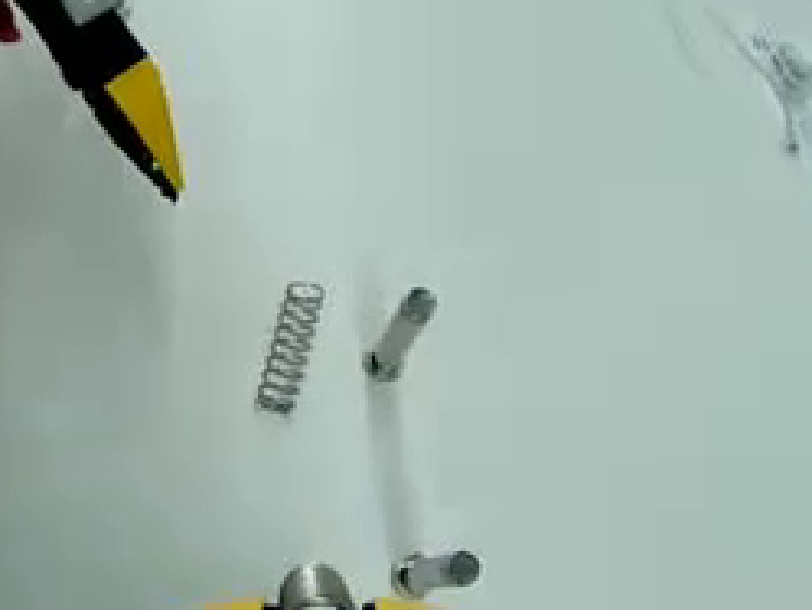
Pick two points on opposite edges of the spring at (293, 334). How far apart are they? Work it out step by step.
Physical span: about 5.5 cm
Endpoints: (272, 412), (307, 283)
Span in pixels = sqrt((307 - 272)^2 + (412 - 283)^2) = 134 px
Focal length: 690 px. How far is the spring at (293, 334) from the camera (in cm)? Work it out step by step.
Distance = focal length * physical span / span in pixels = 690 * 5.5 / 134 = 28.3 cm
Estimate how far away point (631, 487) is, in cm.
26.3
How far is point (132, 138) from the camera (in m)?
0.226
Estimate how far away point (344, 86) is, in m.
0.337
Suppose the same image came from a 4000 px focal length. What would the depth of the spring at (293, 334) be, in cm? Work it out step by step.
Distance = focal length * physical span / span in pixels = 4000 * 5.5 / 134 = 164.2 cm
